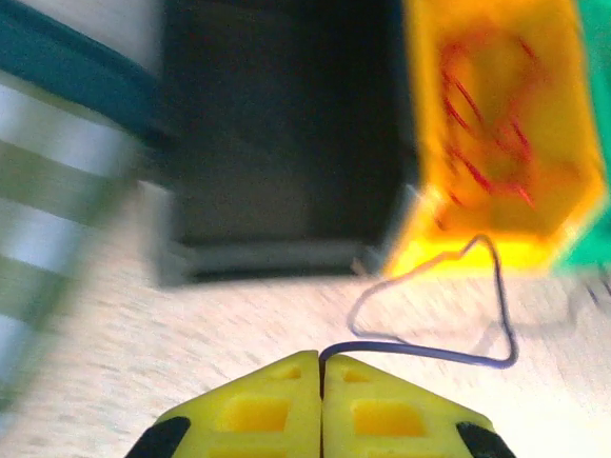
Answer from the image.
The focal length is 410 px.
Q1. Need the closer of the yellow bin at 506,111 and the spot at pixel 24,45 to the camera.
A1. Going with the spot at pixel 24,45.

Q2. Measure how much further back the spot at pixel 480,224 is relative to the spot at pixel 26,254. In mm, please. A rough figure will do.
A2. About 94 millimetres.

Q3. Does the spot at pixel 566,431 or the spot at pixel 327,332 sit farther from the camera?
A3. That would be the spot at pixel 566,431.

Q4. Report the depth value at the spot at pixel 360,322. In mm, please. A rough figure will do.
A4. Close to 253 millimetres.

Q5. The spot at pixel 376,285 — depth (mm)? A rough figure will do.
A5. It's 260 millimetres away.

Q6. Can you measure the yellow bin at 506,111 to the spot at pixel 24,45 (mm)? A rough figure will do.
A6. Roughly 292 millimetres.

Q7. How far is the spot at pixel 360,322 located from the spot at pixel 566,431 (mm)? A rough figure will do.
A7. Close to 182 millimetres.

